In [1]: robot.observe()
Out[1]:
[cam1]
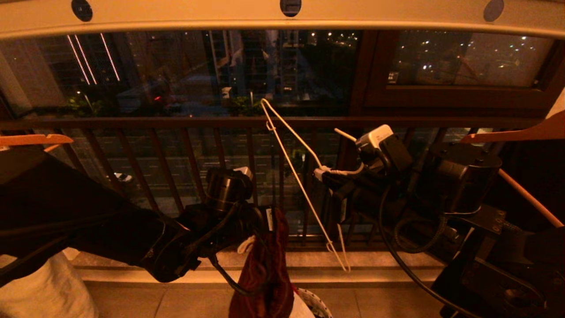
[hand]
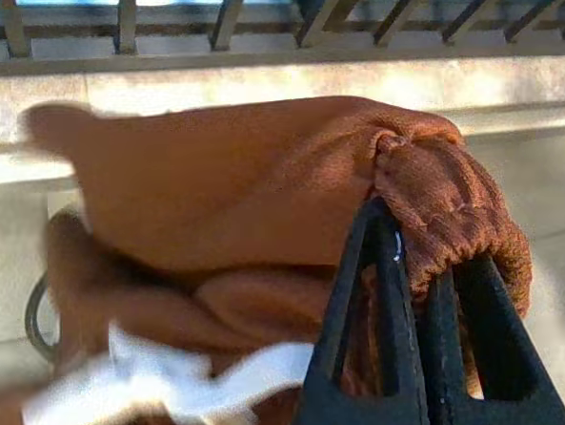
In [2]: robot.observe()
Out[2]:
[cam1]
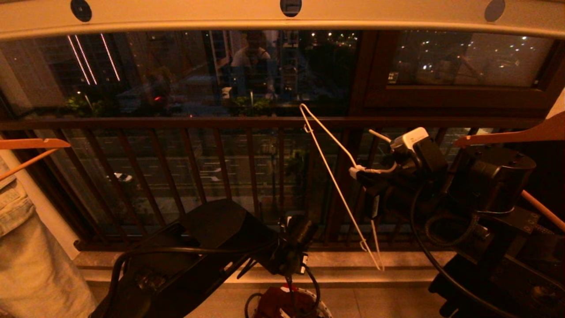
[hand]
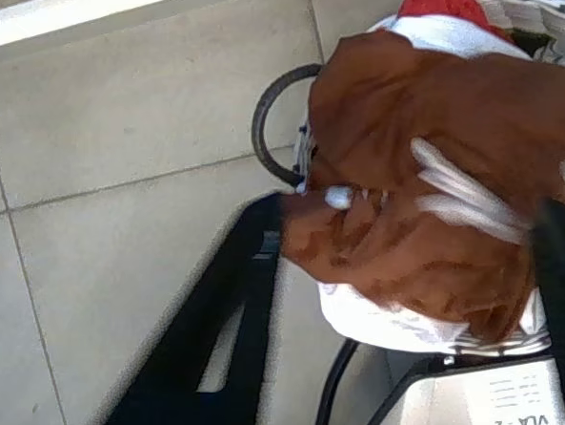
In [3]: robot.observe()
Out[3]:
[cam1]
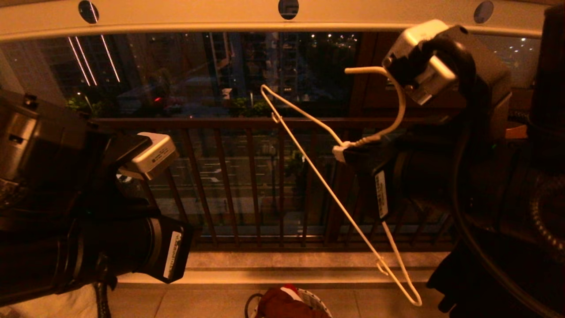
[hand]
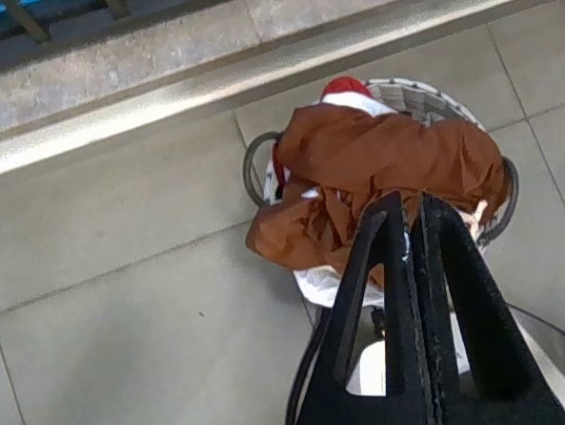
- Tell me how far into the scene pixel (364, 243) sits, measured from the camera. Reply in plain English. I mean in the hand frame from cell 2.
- From where the picture was taken, pixel (364, 243) is about 0.557 meters away.
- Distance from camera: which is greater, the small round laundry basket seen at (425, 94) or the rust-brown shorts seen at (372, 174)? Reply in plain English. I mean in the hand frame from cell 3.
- From the camera's viewpoint, the farther of the small round laundry basket seen at (425, 94) and the rust-brown shorts seen at (372, 174) is the small round laundry basket.
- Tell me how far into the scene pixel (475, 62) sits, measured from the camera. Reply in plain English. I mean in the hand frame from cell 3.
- The image puts pixel (475, 62) at a depth of 1.370 meters.
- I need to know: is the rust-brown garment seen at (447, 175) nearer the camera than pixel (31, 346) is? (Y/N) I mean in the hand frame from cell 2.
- Y
